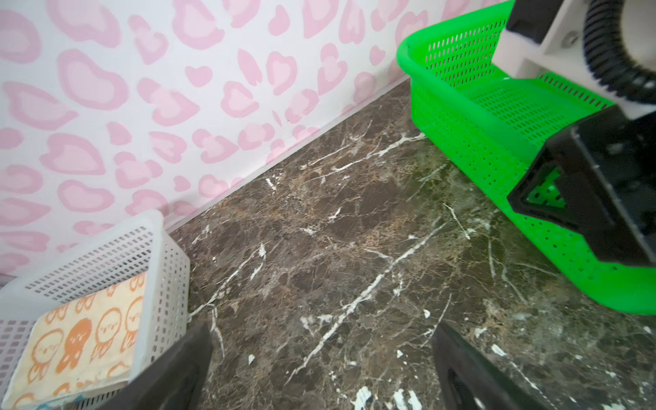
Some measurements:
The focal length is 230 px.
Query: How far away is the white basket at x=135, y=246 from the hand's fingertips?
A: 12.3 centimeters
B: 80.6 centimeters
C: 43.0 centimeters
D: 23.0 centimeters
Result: C
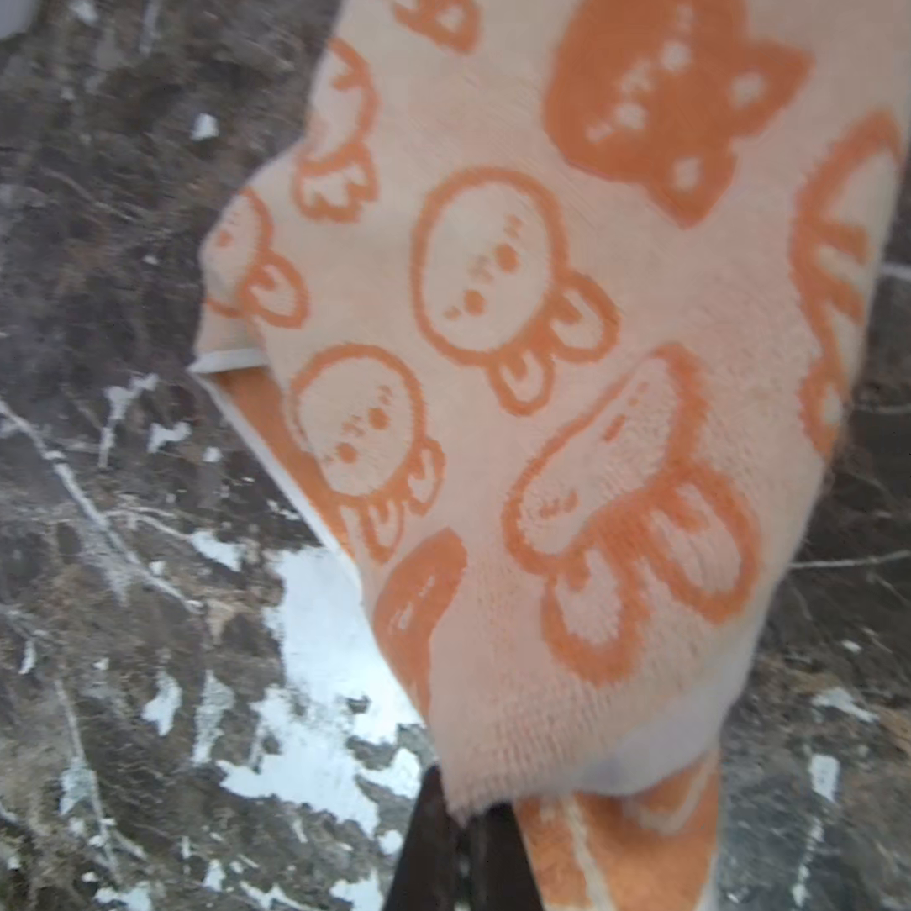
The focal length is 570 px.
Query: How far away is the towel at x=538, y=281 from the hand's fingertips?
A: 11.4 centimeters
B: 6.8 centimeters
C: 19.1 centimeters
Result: A
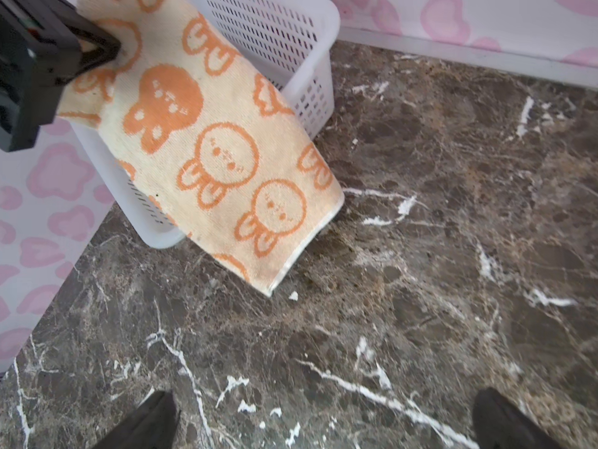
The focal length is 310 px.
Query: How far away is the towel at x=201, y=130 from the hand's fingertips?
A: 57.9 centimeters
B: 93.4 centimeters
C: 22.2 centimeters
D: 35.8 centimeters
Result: C
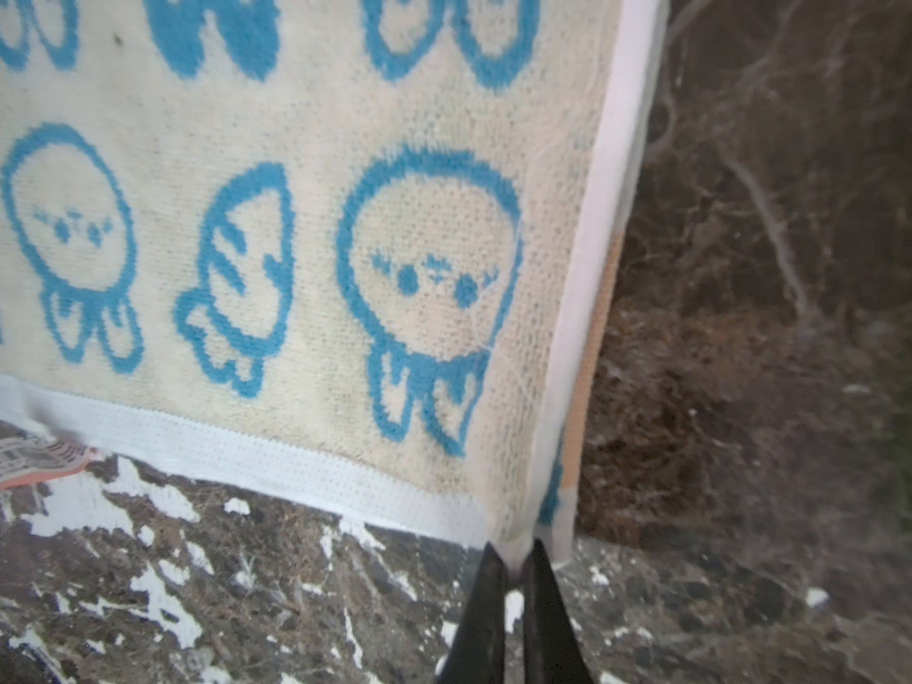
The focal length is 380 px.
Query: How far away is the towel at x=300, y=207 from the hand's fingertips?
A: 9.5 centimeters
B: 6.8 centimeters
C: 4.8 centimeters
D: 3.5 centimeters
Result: A
